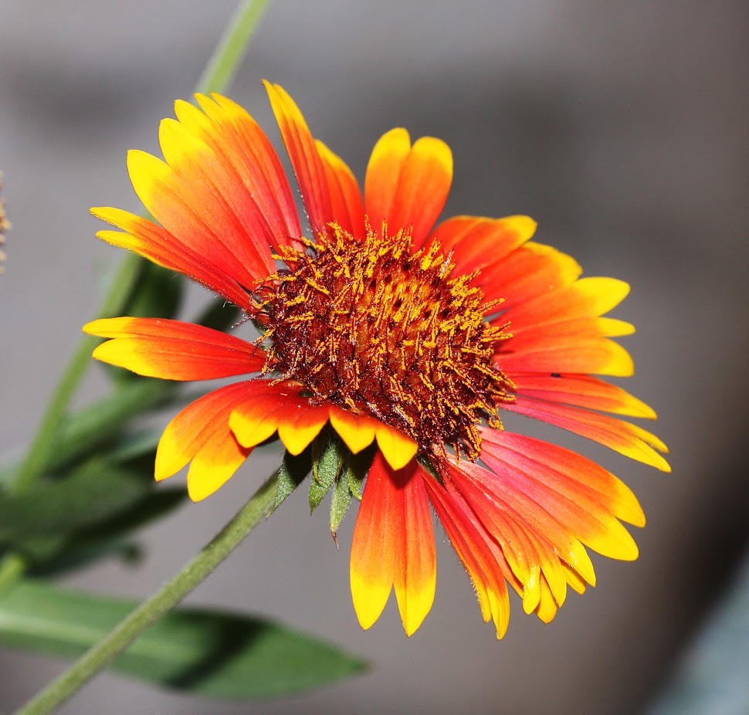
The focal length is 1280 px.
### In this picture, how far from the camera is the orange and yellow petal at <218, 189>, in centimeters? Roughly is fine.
12 cm

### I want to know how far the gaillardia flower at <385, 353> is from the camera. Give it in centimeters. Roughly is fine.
12 cm

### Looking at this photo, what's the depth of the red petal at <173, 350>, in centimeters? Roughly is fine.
11 cm

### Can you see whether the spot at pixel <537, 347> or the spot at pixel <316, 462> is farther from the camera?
the spot at pixel <537, 347>

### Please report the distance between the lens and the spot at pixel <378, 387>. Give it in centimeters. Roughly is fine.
12 cm

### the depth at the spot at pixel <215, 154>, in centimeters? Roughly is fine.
12 cm

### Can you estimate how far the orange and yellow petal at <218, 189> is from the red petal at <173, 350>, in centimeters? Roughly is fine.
2 cm

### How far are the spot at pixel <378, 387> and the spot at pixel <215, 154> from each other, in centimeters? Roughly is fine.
3 cm

